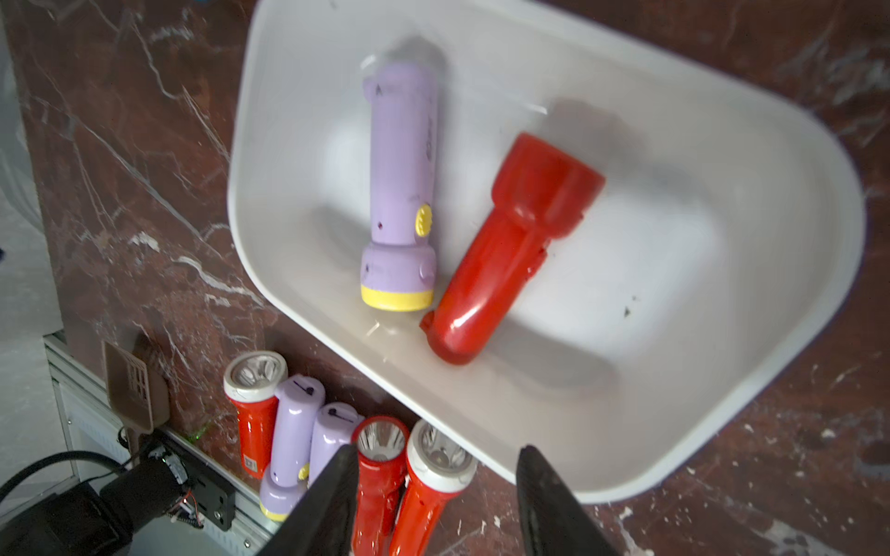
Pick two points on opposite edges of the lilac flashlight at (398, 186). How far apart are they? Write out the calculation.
Physical span ≈ 3.4 cm
Edges: (370, 186), (433, 186)
Span in the image = 433 − 370 = 63 px
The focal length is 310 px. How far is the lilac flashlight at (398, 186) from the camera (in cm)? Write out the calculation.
Distance from the camera = focal length × physical span / span in the image = 310 × 3.4 / 63 = 16.7 cm
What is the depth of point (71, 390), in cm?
49.4
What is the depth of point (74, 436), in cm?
53.0
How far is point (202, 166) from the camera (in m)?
0.273
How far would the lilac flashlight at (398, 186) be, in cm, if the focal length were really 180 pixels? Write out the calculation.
Distance from the camera = focal length × physical span / span in the image = 180 × 3.4 / 63 = 9.7 cm
